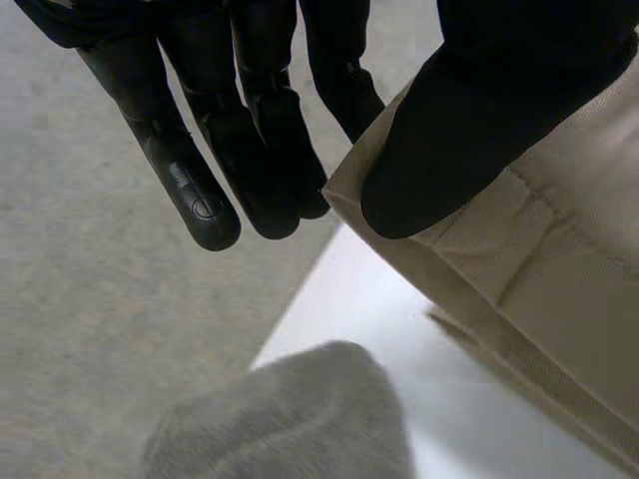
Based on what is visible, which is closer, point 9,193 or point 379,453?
point 379,453

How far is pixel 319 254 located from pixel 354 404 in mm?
375

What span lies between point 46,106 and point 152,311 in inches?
11.46

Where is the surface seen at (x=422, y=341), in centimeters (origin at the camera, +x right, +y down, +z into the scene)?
(8.0, 7.7, 30.6)

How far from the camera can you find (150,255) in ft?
1.74

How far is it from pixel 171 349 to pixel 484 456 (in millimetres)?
451

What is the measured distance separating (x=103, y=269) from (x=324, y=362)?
36.8 cm

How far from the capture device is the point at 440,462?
23.1 cm

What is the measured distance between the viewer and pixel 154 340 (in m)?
0.54

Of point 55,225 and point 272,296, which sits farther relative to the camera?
point 272,296

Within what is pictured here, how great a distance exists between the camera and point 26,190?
478 mm

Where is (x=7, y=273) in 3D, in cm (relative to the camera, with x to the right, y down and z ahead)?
(-38.3, 3.8, 47.6)

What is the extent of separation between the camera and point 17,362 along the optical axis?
19.05 inches

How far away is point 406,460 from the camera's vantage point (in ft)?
0.81

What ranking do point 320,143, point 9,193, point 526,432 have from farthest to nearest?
point 320,143, point 9,193, point 526,432

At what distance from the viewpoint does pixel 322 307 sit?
1.619 ft

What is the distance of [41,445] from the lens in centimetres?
49.8
